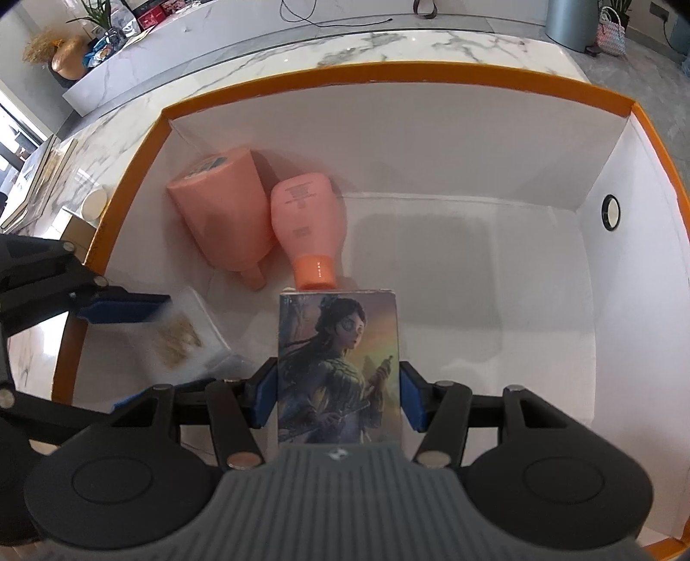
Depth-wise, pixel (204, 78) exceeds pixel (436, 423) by 33.1 centimeters.
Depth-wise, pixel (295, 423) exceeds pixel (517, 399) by 4.5 centimeters.
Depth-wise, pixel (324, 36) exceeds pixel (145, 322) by 97.1 centimeters.
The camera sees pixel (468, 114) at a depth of 14.8 centimeters.
